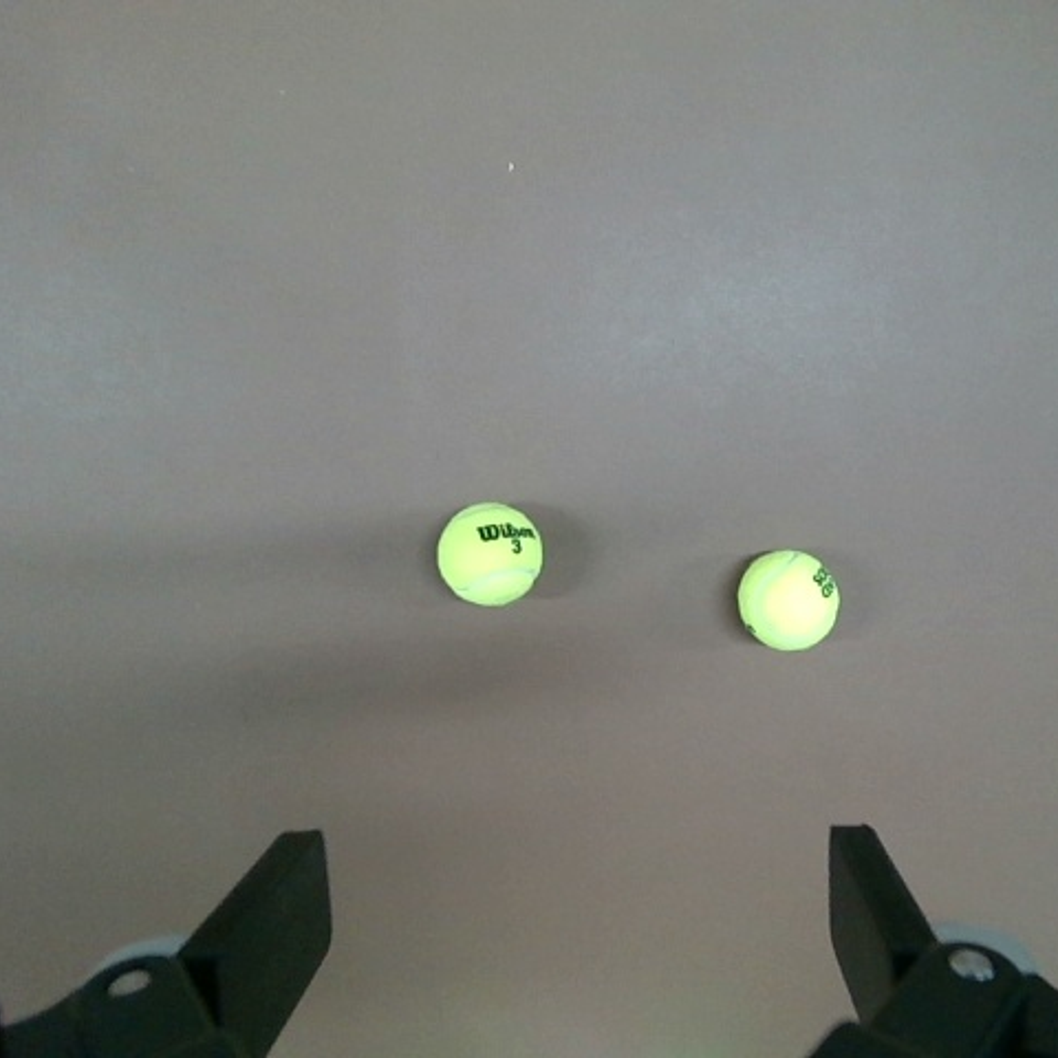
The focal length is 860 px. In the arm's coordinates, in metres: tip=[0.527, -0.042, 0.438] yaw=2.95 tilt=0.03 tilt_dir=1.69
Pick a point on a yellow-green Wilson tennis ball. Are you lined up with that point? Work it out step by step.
Yellow-green Wilson tennis ball: pixel (490, 541)
Spot straight below the gripper: (609, 529)
Gap right in the picture ~ -0.074 m
Gap up in the picture ~ 0.002 m
Picture right, in the arm's axes = (cos(yaw), sin(yaw)) = (cos(2.95), sin(2.95)) = (-0.982, 0.190)
Picture up, in the arm's axes = (-sin(yaw), cos(yaw)) = (-0.190, -0.982)
Move = gap right * picture right + gap up * picture up = -0.074 * (-0.982, 0.190) + 0.002 * (-0.190, -0.982) = (0.072, -0.016) m
Goal = tip + move = (0.527, -0.042) + (0.072, -0.016) = (0.599, -0.058) m
Length of the move = sqrt(0.072**2 + (-0.016)**2) = 0.074 m
Lined up (within 0.02 m)? 0.074 >= 0.02, so no
